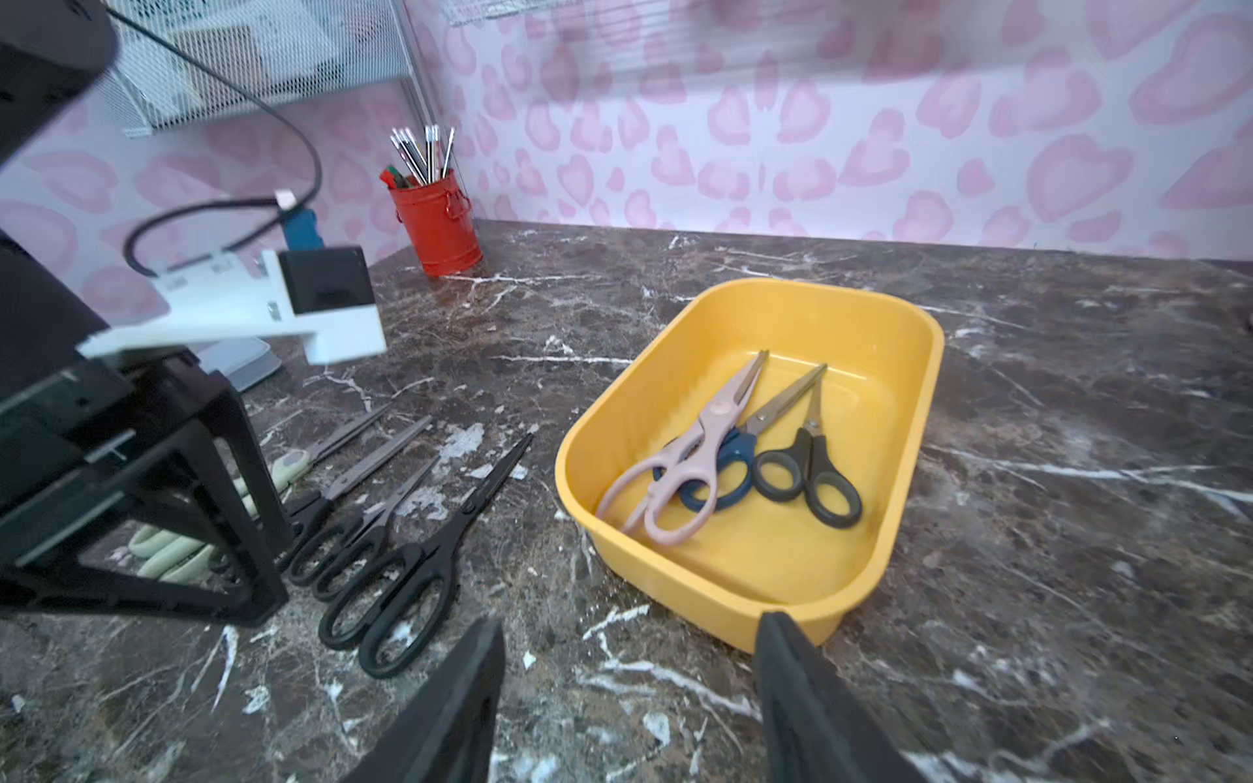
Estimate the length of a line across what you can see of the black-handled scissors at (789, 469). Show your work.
Real size ≈ 5.2 cm
Edges: (752, 483), (829, 456)
Size in the image = √((829 - 752)² + (483 - 456)²) = 82 px
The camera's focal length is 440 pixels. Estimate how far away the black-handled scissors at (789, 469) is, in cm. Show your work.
Depth = focal length × real size / size in the image = 440 × 5.2 / 82 = 27.9 cm
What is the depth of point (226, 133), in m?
0.585
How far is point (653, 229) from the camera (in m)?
0.653
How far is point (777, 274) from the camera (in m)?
0.490
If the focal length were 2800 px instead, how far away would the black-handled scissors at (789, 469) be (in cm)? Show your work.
Depth = focal length × real size / size in the image = 2800 × 5.2 / 82 = 177.6 cm
